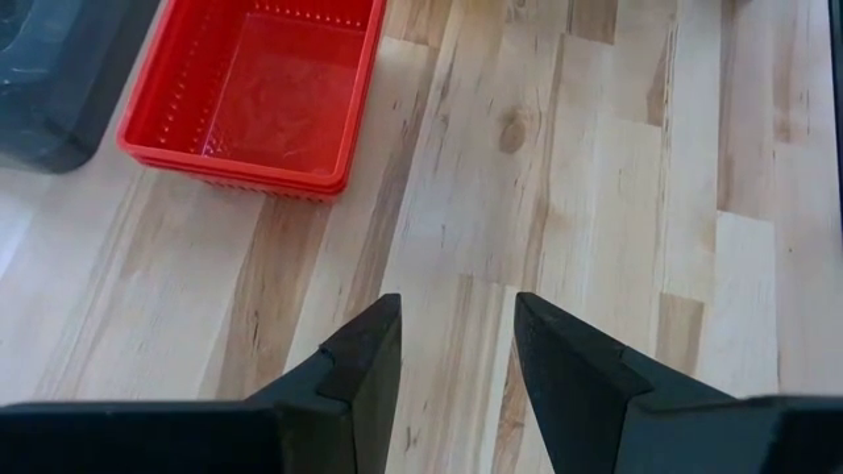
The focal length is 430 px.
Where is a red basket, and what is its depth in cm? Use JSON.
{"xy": [257, 86], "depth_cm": 29.1}
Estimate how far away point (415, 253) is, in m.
0.281
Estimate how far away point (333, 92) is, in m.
0.297
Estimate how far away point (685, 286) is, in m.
0.292
